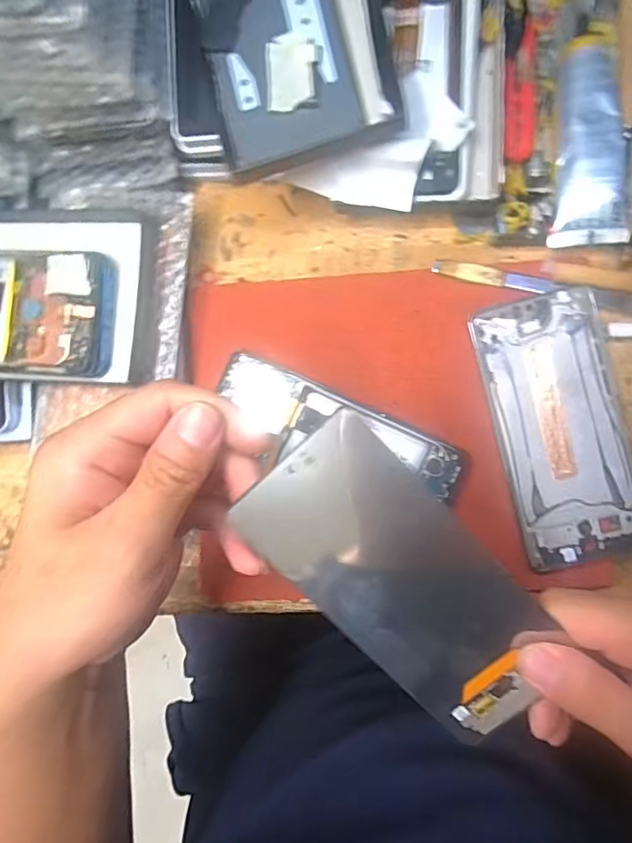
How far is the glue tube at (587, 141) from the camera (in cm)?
29.8
